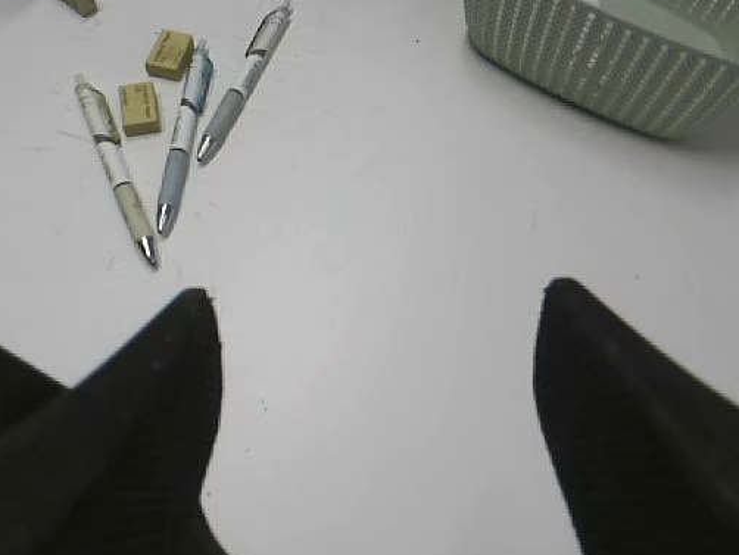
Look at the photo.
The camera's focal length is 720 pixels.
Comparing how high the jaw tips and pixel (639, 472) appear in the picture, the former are higher.
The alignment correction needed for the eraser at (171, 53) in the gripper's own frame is 129 mm to the left and 43 mm down.
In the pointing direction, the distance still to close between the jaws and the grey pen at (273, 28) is 395 mm.
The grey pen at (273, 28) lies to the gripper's left.
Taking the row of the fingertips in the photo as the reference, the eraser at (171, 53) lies above it.
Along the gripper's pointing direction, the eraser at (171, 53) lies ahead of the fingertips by 364 mm.
